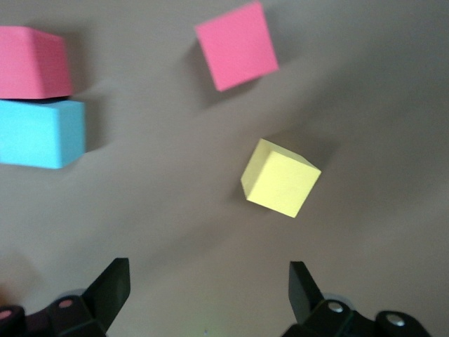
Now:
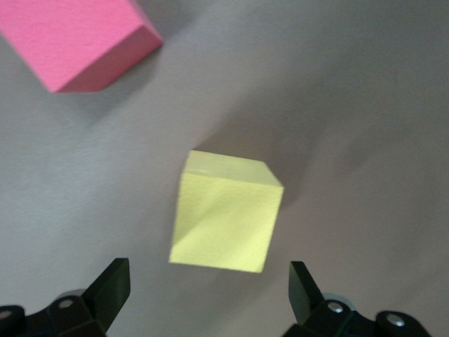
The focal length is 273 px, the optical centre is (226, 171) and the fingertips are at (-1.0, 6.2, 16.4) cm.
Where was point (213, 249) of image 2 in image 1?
[272, 198]
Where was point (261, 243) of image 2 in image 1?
[299, 201]
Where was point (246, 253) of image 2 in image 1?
[290, 204]
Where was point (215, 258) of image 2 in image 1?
[272, 203]
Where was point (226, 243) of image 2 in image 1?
[281, 196]
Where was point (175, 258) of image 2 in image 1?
[250, 198]
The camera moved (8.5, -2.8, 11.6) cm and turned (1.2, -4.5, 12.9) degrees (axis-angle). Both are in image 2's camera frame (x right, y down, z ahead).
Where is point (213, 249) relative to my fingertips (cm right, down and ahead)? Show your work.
In image 1: (272, 198)
Lens distortion: small
Without the rotation = (272, 198) rotated by (-1.2, 4.5, -12.9) degrees = (300, 191)
Shift in x = 300 - 213 = 87 px
Pixels from centre = 300 - 226 = 74 px
Depth = (focal length * move right - pixels from centre * move ahead) / shift = (273 * 8.5 - 74 * 11.6) / 87 = (2320.5 - 858.4) / 87 = 1462.1 / 87 = 16.8 cm
Right of the camera = (x - centre x) * depth / focal length = (213 - 226) * 16.8 / 273 = -0.8 cm
Down from the camera = (y - centre y) * depth / focal length = (249 - 171) * 16.8 / 273 = 4.8 cm
From the fingertips = (right, down, depth) - fingertips = (-0.8, 4.8, 16.8) - (-1.0, 6.2, 16.4) = (0.2, -1.4, 0.4) cm
Between the fingers? maybe
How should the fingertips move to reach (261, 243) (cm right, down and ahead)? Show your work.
In image 1: (299, 201)
Lens distortion: small
Without the rotation = (299, 201) rotated by (-1.2, 4.5, -12.9) degrees = (328, 188)
Shift in x = 328 - 261 = 67 px
Pixels from centre = 328 - 226 = 102 px
Depth = (focal length * move right - pixels from centre * move ahead) / shift = (273 * 8.5 - 102 * 11.6) / 67 = (2320.5 - 1183.2) / 67 = 1137.3 / 67 = 17.0 cm
Right of the camera = (x - centre x) * depth / focal length = (261 - 226) * 17.0 / 273 = 2.2 cm
Down from the camera = (y - centre y) * depth / focal length = (243 - 171) * 17.0 / 273 = 4.5 cm
From the fingertips = (right, down, depth) - fingertips = (2.2, 4.5, 17.0) - (-1.0, 6.2, 16.4) = (3.2, -1.7, 0.6) cm
Between the fingers? maybe
